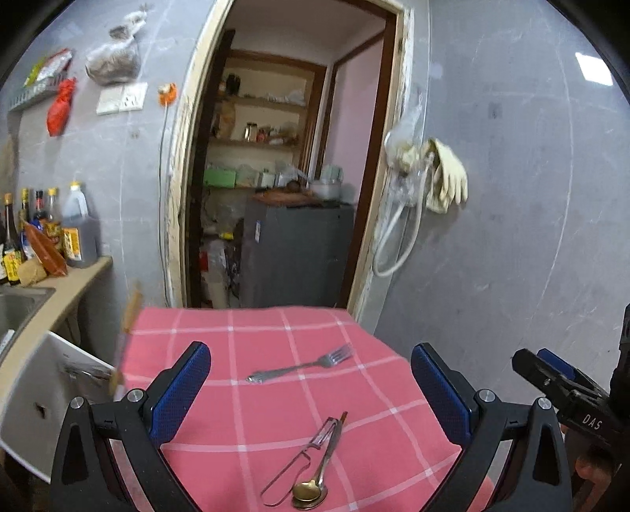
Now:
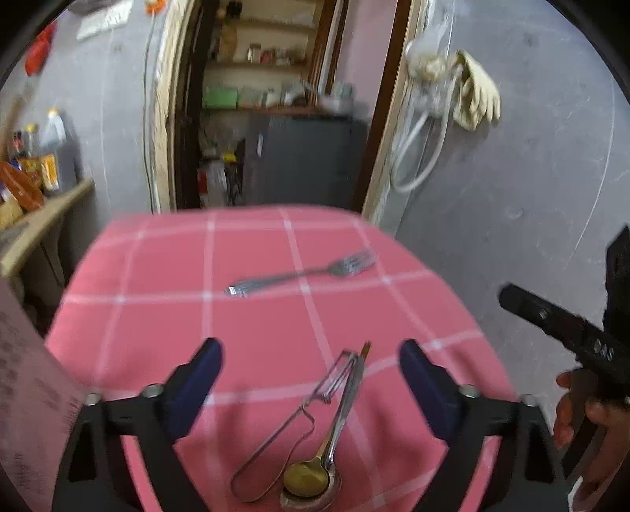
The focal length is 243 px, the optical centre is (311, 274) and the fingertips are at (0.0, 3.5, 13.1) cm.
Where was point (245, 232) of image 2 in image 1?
[257, 334]
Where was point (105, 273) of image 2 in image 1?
[151, 359]
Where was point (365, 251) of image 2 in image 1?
[346, 346]
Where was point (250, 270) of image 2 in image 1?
[263, 364]
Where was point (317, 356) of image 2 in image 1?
[312, 421]
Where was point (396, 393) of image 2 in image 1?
[364, 442]
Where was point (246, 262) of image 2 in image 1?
[259, 358]
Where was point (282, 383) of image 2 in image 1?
[289, 438]
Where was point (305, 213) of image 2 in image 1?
[300, 313]
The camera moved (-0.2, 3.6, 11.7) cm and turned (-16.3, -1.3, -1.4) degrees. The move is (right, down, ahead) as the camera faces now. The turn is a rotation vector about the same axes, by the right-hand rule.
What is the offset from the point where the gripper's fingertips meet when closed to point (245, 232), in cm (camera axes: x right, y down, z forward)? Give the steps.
Match in image 1: (257, 334)
Lens distortion: too large to triangulate
Estimated depth ≈ 29.5 cm
Right of the camera ≈ -8.3 cm
Down from the camera ≈ -5.4 cm
From the fingertips = (right, down, depth) - fingertips = (-8.3, -5.4, 29.5) - (0.0, 3.5, 13.1) = (-8.3, -8.9, 16.4) cm
Would closing now pinch that exact spot? no
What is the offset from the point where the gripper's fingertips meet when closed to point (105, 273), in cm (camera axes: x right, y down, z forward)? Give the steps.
Match in image 1: (151, 359)
Lens distortion: too large to triangulate
Estimated depth ≈ 21.1 cm
Right of the camera ≈ -24.4 cm
Down from the camera ≈ -0.1 cm
From the fingertips = (right, down, depth) - fingertips = (-24.4, -0.1, 21.1) - (0.0, 3.5, 13.1) = (-24.4, -3.6, 8.0) cm
Would closing now pinch that exact spot? no
